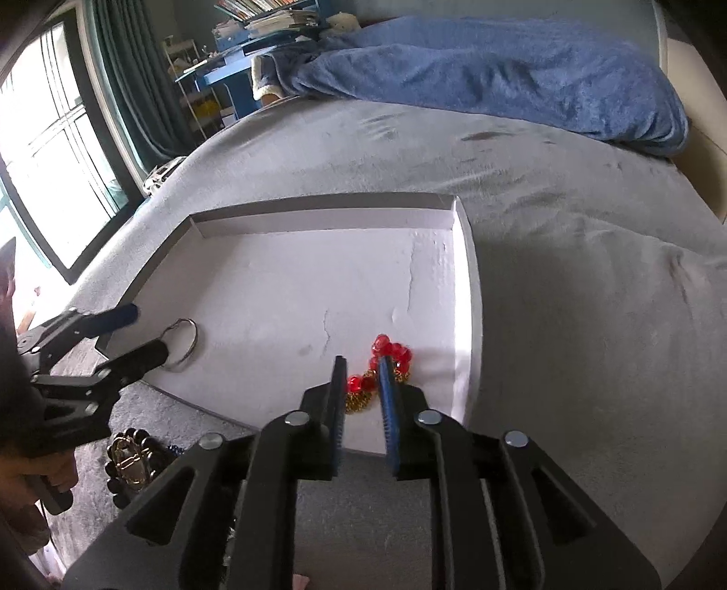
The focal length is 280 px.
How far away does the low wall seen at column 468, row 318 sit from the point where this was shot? 0.142 meters
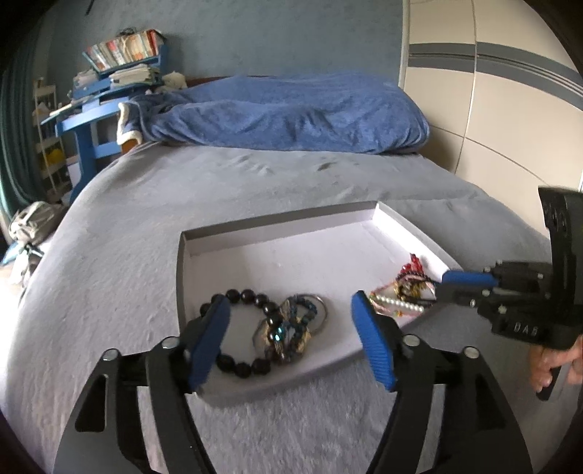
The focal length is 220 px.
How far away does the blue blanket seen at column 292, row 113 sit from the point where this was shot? 0.801 meters
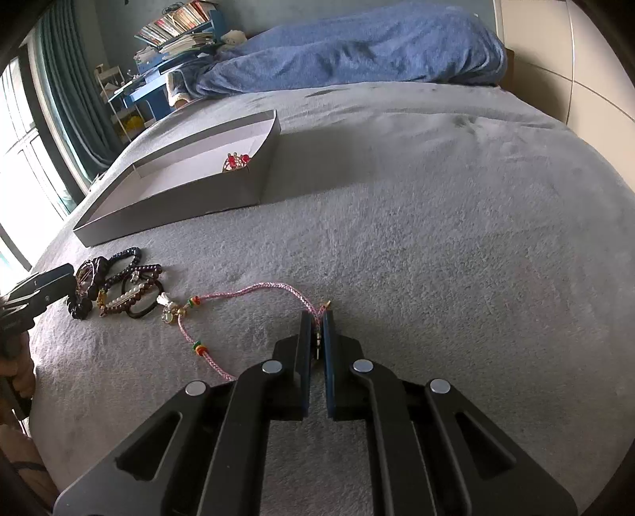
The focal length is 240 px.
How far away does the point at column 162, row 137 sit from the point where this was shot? 0.563 meters
